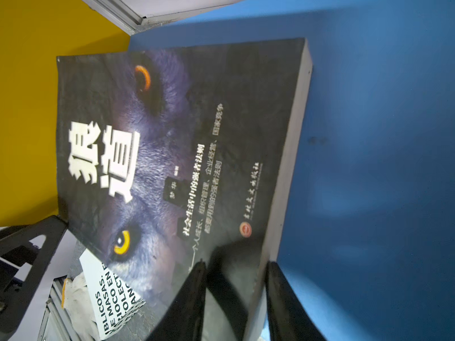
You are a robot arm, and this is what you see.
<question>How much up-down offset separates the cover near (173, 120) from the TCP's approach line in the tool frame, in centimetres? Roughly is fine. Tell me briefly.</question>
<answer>Jog 6 cm up.</answer>
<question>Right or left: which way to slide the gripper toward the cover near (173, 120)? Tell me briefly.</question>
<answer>Confirmed: left.</answer>
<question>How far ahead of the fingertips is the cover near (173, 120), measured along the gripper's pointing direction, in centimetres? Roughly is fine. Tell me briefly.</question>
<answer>About 5 cm.</answer>
